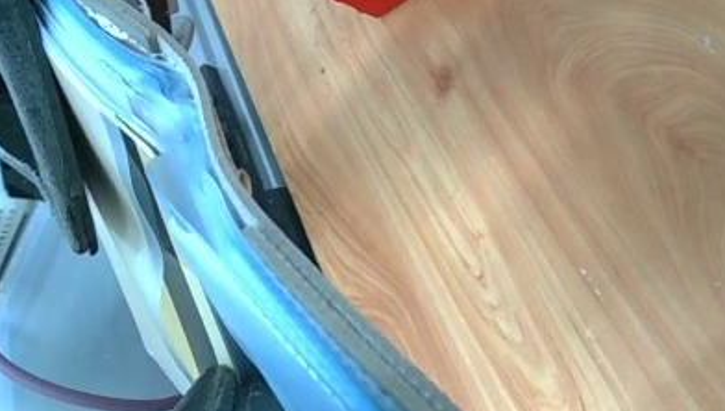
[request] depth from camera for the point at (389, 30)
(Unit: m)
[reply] 0.428 metres
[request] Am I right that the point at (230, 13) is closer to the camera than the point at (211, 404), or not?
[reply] no
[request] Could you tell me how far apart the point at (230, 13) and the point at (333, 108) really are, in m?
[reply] 0.175 metres
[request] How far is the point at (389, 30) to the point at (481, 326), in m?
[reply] 0.174 metres
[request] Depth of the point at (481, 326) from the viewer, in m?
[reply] 0.331 metres
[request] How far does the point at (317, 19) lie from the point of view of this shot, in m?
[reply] 0.489 metres
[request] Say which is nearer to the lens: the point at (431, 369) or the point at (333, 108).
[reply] the point at (431, 369)
